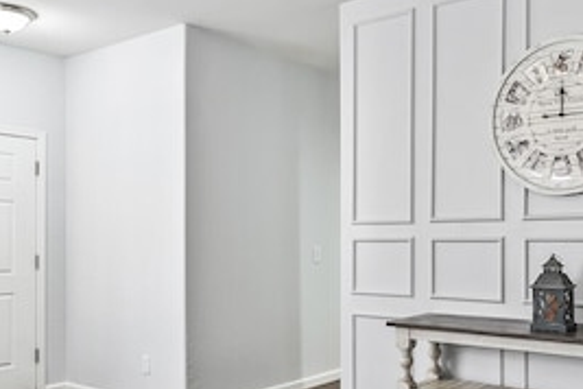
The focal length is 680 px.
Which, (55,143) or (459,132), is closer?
(459,132)

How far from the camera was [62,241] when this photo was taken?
5609 millimetres

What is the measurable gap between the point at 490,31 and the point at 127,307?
10.5ft

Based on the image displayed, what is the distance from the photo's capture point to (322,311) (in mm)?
5689

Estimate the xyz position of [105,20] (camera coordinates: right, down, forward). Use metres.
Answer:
(-1.23, -1.16, 4.76)

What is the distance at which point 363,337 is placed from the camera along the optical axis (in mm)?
4061

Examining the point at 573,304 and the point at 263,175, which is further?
the point at 263,175

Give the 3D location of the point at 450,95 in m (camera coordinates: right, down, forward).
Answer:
(0.90, -0.55, 3.77)

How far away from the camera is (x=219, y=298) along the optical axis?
4.85 metres

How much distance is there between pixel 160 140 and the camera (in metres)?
4.90

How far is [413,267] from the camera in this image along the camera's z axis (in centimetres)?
388

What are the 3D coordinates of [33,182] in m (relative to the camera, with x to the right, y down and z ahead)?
(-1.98, -0.08, 5.46)

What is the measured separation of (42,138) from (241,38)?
178cm

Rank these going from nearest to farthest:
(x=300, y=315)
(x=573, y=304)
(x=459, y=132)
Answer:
(x=573, y=304), (x=459, y=132), (x=300, y=315)

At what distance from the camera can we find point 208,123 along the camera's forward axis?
4903 mm

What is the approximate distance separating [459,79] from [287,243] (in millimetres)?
2206

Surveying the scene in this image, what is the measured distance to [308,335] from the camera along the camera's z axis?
5542mm

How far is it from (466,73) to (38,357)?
3.89 meters

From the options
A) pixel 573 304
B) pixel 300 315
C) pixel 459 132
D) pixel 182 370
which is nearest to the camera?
pixel 573 304

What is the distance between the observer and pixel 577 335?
2.86 meters

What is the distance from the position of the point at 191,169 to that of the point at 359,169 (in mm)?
1250

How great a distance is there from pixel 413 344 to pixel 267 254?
6.68 feet

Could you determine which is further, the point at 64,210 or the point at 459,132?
the point at 64,210
